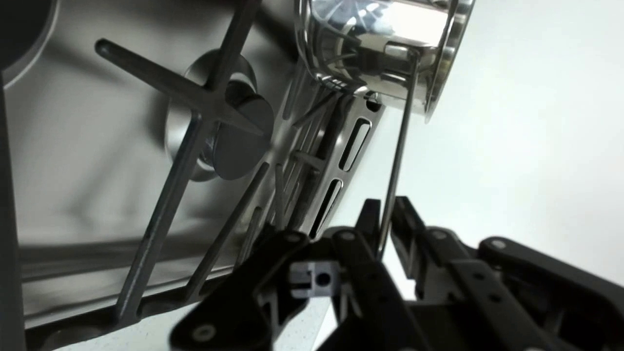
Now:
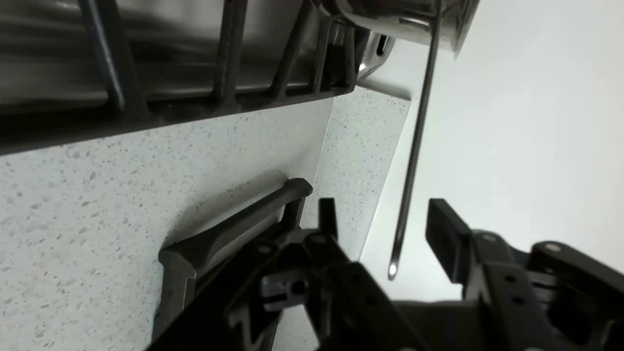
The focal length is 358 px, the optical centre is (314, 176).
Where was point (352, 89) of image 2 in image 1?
hidden
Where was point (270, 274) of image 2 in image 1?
on the gripper
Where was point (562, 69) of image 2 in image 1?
hidden
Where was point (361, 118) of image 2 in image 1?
hidden
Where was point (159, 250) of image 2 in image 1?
out of view
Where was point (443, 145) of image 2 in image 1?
hidden
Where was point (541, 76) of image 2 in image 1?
hidden
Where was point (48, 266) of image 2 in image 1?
out of view
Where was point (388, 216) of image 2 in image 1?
out of view
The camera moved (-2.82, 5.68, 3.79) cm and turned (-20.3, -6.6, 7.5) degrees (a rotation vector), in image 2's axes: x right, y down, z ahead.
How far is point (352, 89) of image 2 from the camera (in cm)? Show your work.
In image 1: hidden, so can't triangulate
Depth by eye: about 40.3 cm
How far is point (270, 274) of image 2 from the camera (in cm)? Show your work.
In image 1: it moves with the camera, so can't triangulate
Depth by eye: about 11.3 cm
